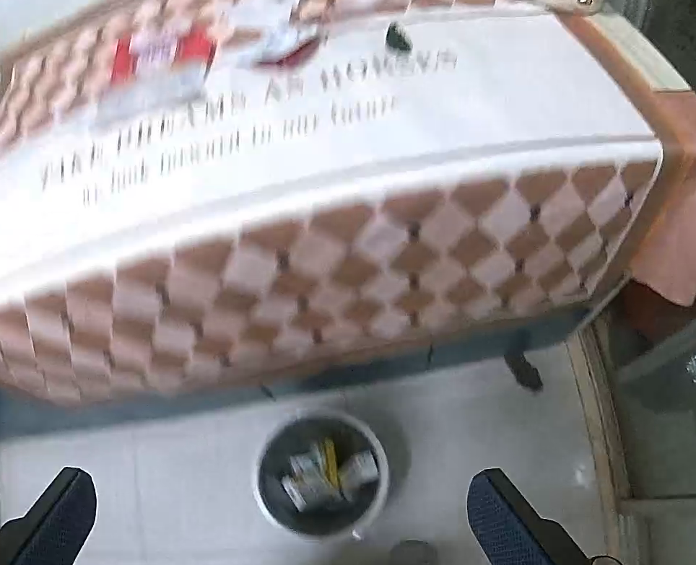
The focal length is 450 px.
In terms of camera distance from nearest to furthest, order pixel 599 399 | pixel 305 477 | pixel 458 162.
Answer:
pixel 458 162 < pixel 305 477 < pixel 599 399

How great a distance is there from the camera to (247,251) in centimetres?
38.1

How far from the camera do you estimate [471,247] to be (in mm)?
430

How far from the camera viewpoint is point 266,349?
54.8 cm

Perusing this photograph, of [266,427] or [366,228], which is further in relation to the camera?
[266,427]

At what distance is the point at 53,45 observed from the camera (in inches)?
23.57

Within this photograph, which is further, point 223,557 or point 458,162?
point 223,557

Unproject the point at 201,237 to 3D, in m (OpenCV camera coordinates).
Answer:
(-0.121, -0.040, 0.358)

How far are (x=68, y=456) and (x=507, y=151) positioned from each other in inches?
52.06

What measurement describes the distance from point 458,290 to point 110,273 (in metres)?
0.368

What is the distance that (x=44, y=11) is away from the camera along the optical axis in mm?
554

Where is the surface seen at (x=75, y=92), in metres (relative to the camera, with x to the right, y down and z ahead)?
(-0.367, -0.287, 0.504)

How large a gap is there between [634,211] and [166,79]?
21.59 inches

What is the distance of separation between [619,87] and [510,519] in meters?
0.480

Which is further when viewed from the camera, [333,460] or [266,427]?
[266,427]

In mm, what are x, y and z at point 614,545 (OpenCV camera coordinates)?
(679, 590, 801)

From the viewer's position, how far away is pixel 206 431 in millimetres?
1041

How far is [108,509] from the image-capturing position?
974 mm

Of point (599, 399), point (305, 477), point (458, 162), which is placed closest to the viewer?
point (458, 162)

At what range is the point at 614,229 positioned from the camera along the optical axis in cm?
43.4

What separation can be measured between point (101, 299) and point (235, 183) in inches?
6.91

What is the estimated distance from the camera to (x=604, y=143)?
0.354m

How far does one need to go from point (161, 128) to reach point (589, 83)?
17.85 inches
